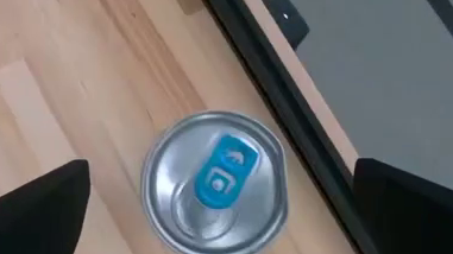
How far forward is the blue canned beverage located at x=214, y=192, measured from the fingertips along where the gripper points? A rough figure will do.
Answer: 0.02 meters.
